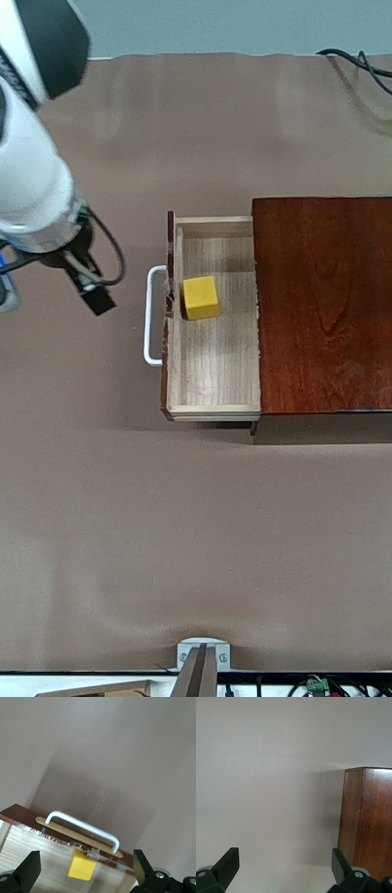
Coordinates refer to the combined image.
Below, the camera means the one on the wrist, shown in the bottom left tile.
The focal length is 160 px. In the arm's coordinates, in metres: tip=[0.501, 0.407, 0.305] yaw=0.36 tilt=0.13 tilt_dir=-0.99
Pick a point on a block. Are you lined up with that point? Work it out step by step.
Block: at (81, 869)
Going straight down, the gripper lands at: (89, 790)
Offset right in the picture ≈ -0.018 m
Offset up in the picture ≈ -0.122 m
Picture right, in the arm's axes = (cos(yaw), sin(yaw)) = (cos(0.36), sin(0.36)) = (0.936, 0.352)
Picture up, in the arm's axes = (-sin(yaw), cos(yaw)) = (-0.352, 0.936)
Move = offset right * picture right + offset up * picture up = -0.018 * (0.936, 0.352) + (-0.122) * (-0.352, 0.936) = (0.026, -0.121) m
New position = tip + move = (0.501, 0.407) + (0.026, -0.121) = (0.527, 0.286) m
Distance to move = sqrt(0.026^2 + (-0.121)^2) = 0.124 m
Lined up (within 0.02 m)? 0.124 >= 0.02, so no
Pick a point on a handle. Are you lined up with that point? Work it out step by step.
Handle: at (85, 825)
Going straight down, the gripper lands at: (89, 790)
Offset right in the picture ≈ -0.009 m
Offset up in the picture ≈ -0.041 m
Picture right, in the arm's axes = (cos(yaw), sin(yaw)) = (cos(0.36), sin(0.36)) = (0.936, 0.352)
Picture up, in the arm's axes = (-sin(yaw), cos(yaw)) = (-0.352, 0.936)
Move = offset right * picture right + offset up * picture up = -0.009 * (0.936, 0.352) + (-0.041) * (-0.352, 0.936) = (0.006, -0.042) m
New position = tip + move = (0.501, 0.407) + (0.006, -0.042) = (0.507, 0.365) m
Distance to move = sqrt(0.006^2 + (-0.042)^2) = 0.042 m
Lined up (within 0.02 m)? 0.042 >= 0.02, so no
